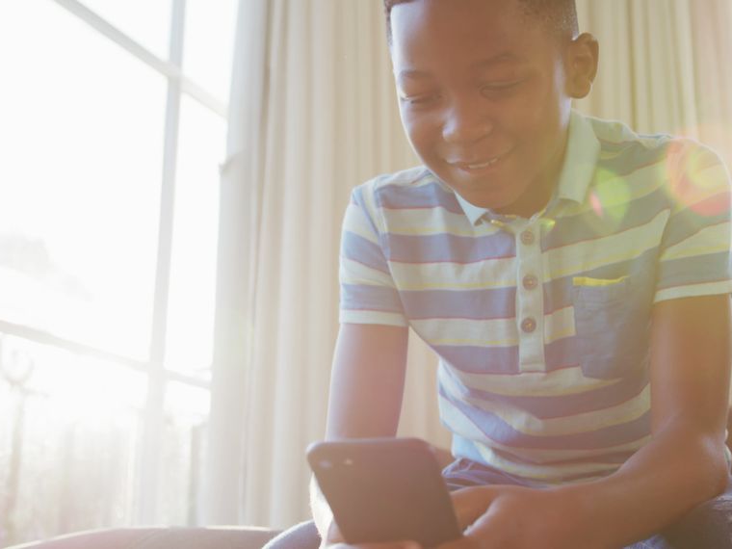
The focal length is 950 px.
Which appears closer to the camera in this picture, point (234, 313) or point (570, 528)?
point (570, 528)

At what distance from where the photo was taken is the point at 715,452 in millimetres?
935

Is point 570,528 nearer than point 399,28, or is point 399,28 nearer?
point 570,528

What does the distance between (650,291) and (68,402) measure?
4.93ft

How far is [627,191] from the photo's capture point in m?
1.15

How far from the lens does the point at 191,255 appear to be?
2745 millimetres

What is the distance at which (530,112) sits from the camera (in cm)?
109

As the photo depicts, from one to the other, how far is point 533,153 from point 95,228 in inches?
58.6

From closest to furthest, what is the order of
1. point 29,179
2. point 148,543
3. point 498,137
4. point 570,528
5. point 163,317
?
point 570,528
point 498,137
point 148,543
point 29,179
point 163,317

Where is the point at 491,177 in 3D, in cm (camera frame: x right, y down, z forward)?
(15, -11, 111)

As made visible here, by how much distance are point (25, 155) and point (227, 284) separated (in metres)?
0.69

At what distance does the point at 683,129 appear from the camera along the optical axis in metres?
2.67

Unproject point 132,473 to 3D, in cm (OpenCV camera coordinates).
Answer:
(-59, 50, 241)

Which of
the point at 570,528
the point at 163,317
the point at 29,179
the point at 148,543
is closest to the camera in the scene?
the point at 570,528

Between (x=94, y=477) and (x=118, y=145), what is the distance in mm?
826

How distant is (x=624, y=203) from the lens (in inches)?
45.0

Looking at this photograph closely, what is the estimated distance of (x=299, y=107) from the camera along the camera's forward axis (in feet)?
9.09

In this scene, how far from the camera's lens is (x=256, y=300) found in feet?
8.77

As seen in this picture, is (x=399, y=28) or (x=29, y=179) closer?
(x=399, y=28)

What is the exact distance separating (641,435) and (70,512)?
1483 mm

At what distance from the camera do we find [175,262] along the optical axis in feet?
8.71

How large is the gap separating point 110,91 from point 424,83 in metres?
1.52

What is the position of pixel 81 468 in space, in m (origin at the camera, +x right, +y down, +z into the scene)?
(-0.65, 0.45, 2.20)
